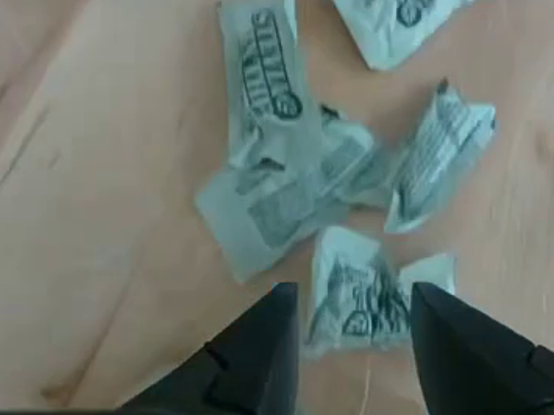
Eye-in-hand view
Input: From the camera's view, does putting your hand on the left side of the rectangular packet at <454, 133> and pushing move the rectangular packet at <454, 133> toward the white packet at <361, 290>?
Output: no
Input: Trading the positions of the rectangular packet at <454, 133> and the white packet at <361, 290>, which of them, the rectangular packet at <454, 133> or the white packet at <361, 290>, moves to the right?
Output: the white packet
